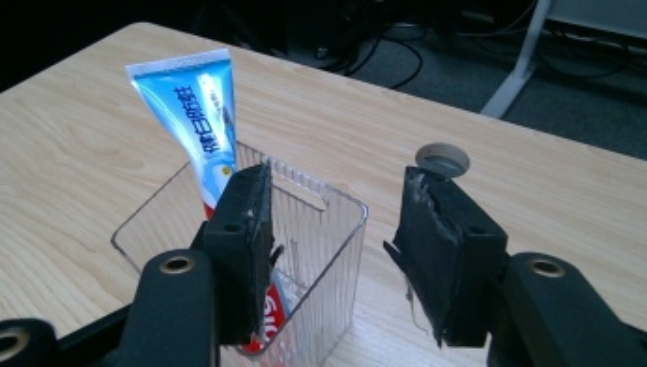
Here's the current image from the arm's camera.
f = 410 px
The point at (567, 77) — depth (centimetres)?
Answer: 153.4
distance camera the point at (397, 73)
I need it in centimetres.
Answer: 161.7
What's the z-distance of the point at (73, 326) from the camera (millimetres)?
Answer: 288
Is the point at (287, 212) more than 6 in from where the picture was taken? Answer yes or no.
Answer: Yes.
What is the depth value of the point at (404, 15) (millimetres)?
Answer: 1868
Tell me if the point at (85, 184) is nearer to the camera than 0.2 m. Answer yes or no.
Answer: No.
